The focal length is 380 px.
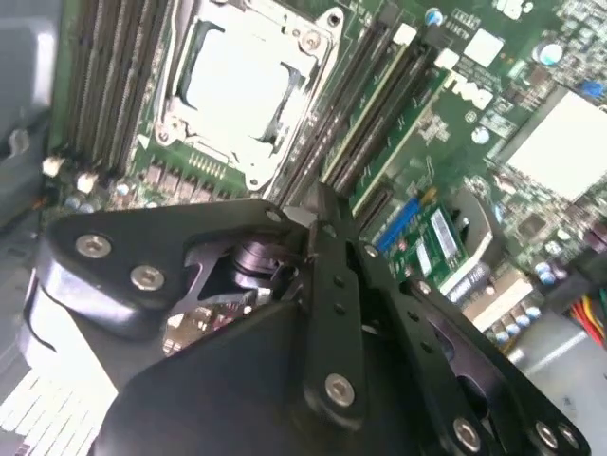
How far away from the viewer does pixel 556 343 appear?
0.763 ft

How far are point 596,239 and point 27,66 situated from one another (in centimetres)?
31.5

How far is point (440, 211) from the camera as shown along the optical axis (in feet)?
0.605

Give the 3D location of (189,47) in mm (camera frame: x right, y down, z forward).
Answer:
(-54, -85, 179)

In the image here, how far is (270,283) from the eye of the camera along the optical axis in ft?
0.383

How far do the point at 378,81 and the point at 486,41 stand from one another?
0.165 ft

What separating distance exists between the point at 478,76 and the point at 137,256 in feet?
0.568

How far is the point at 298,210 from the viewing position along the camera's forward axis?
145mm

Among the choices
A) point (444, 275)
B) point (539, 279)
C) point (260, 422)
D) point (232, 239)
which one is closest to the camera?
point (260, 422)

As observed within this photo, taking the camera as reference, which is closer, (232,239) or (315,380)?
(315,380)

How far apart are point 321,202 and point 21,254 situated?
0.622 ft

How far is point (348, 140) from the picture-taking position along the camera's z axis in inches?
7.81

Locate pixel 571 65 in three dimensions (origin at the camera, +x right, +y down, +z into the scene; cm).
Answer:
(12.4, -7.4, 17.1)

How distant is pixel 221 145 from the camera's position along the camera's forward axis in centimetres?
20.4

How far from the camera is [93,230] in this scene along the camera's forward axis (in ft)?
0.256

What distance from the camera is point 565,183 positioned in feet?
0.625

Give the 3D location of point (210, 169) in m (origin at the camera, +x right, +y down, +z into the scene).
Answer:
(-0.053, -0.032, 0.218)

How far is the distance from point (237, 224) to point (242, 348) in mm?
41

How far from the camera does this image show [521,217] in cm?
21.5

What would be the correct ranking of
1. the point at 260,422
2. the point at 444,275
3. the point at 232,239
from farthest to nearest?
the point at 444,275, the point at 232,239, the point at 260,422

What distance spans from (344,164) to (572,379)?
181 mm

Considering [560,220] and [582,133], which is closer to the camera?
[582,133]

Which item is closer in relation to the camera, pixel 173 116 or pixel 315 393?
pixel 315 393
